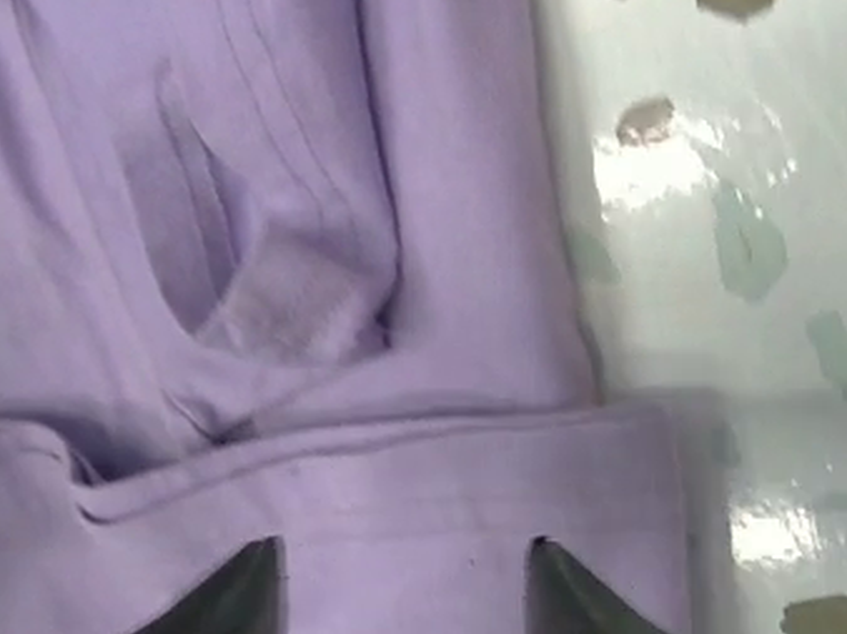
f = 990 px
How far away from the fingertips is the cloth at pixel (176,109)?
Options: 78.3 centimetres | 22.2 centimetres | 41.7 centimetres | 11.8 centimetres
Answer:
11.8 centimetres
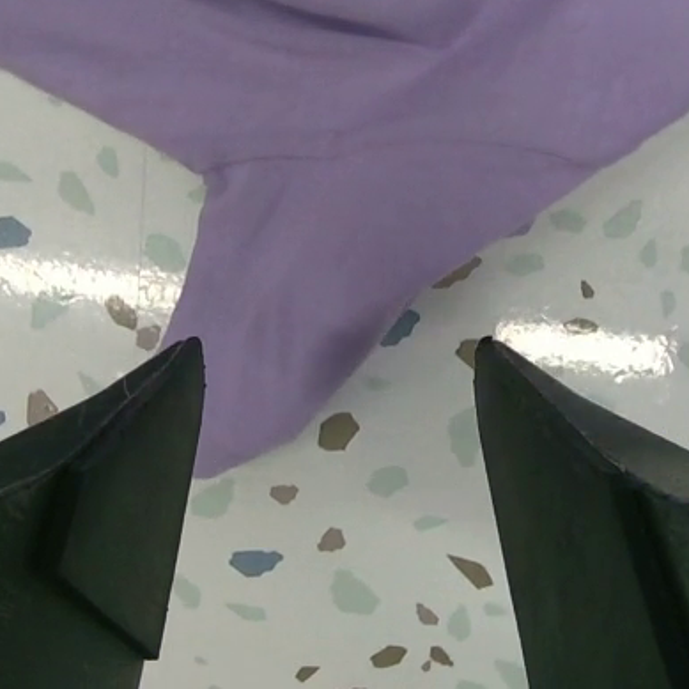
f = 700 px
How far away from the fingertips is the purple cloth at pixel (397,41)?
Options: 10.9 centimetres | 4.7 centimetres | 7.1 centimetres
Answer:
10.9 centimetres
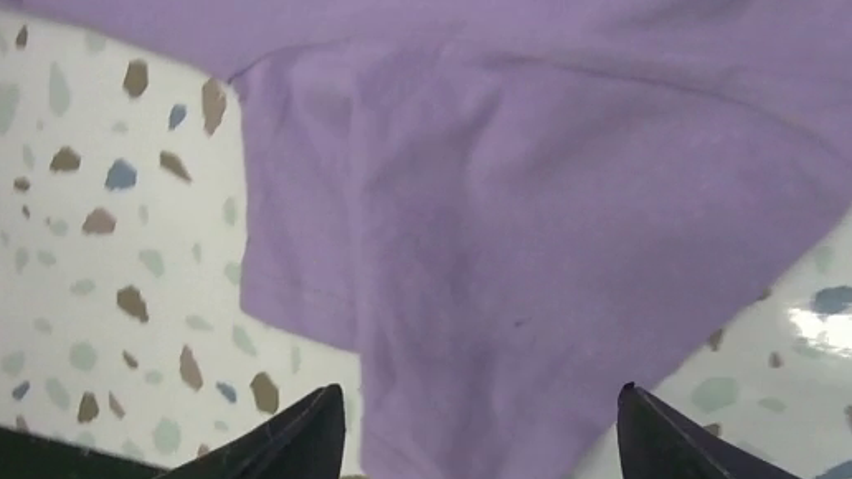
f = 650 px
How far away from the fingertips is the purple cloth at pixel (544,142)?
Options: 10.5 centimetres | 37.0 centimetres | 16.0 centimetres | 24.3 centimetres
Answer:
10.5 centimetres
